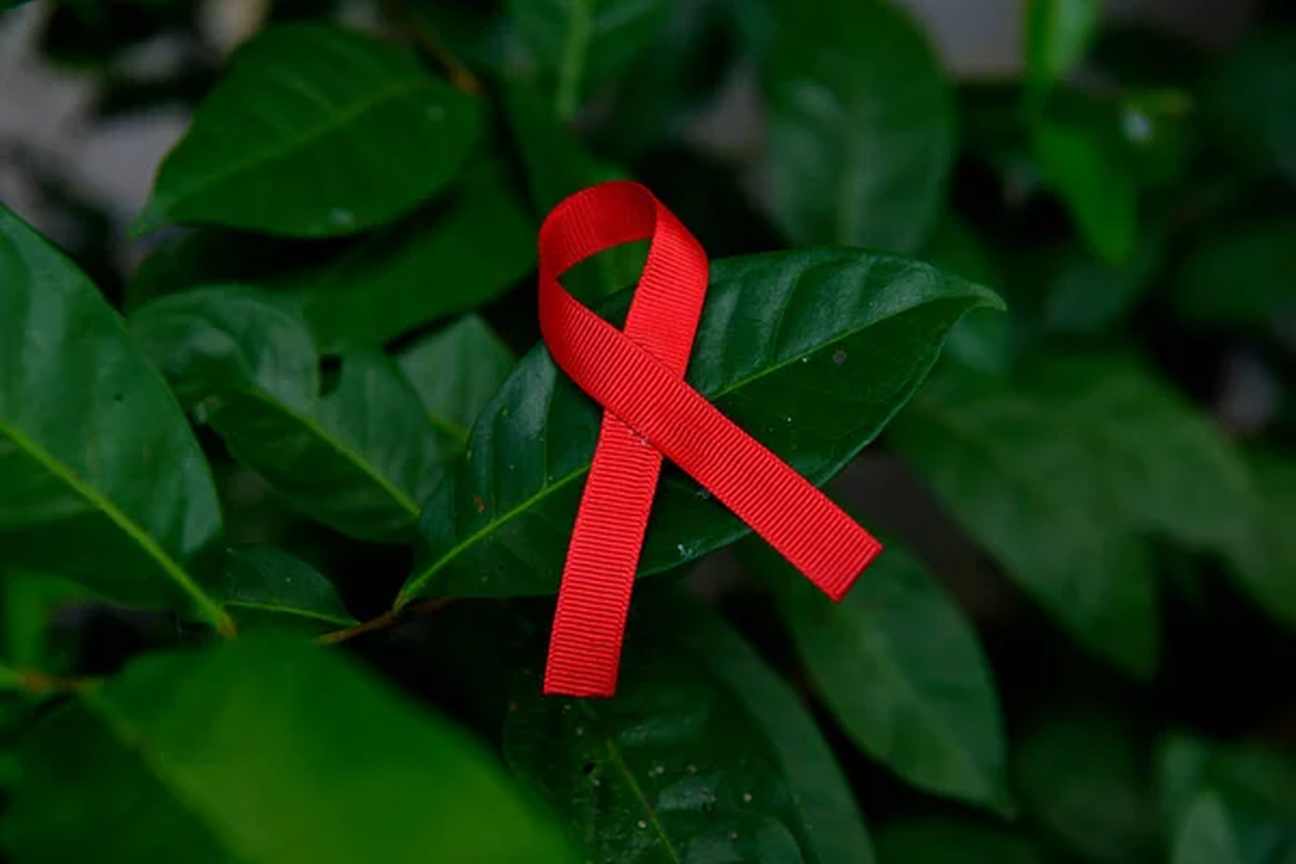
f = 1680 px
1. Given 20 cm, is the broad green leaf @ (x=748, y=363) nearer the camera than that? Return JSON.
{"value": false}
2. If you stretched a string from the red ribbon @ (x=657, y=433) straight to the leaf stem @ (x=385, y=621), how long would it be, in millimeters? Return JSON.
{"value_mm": 49}
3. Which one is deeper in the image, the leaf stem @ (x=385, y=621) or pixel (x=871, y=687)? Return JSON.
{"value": "pixel (x=871, y=687)"}
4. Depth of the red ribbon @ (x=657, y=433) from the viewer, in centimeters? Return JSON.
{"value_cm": 23.3}
